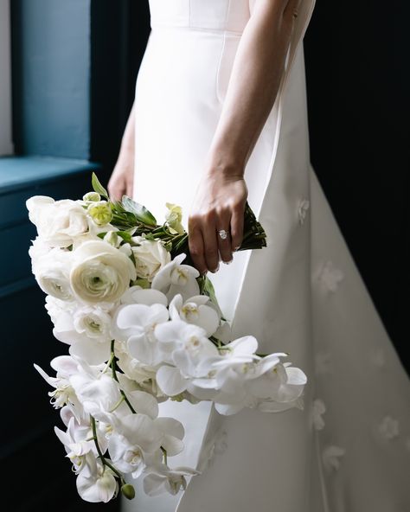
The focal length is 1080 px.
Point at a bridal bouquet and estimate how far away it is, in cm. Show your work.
Pixel: (138, 341)
Edges: (94, 175), (182, 486)
Span in pixels = sqrt((182 - 94)^2 + (486 - 175)^2) = 323 px
Physical span ≈ 43.0 cm
Distance = focal length * physical span / span in pixels = 1080 * 43.0 / 323 = 143.8 cm
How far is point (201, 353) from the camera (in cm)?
135.5
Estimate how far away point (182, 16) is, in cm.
182.9
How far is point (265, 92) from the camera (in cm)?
165.8
